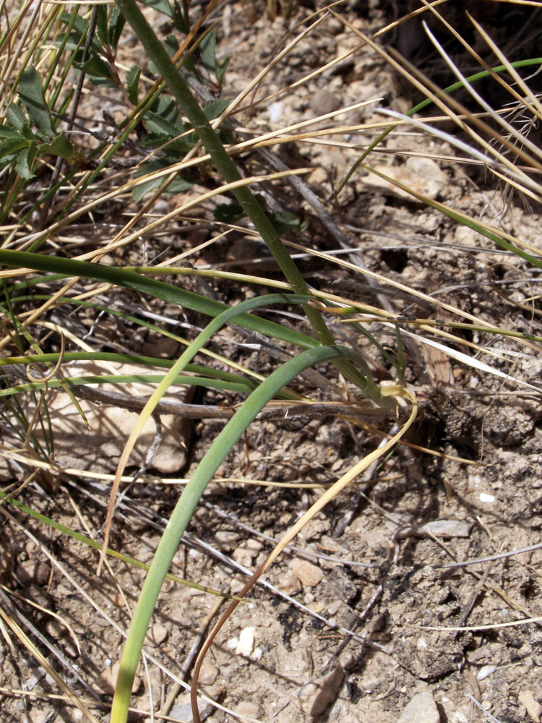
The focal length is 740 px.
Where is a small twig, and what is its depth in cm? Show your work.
Location: (191, 657)
Endpoints: (162, 715), (220, 598)
Span in the image = √((220 − 162)² + (715 − 598)²) = 131 px
Actual span ≈ 4.0 cm
Depth = focal length × actual span ÷ span in the image = 740 × 4.0 ÷ 131 = 22.6 cm
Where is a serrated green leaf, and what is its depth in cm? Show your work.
Location: (35, 101)
Endpoints: (24, 70), (48, 137)
Span in the image = √((48 − 24)² + (137 − 70)²) = 71 px
Actual span ≈ 2.1 cm
Depth = focal length × actual span ÷ span in the image = 740 × 2.1 ÷ 71 = 21.9 cm
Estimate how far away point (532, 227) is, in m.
0.256
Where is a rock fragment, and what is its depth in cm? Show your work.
Location: (321, 691)
Endpoints: (301, 708), (343, 672)
Span in the image = √((343 − 301)² + (708 − 672)²) = 55 px
Actual span ≈ 1.6 cm
Depth = focal length × actual span ÷ span in the image = 740 × 1.6 ÷ 55 = 21.5 cm
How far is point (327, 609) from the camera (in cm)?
22.5
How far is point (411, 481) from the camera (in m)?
0.238
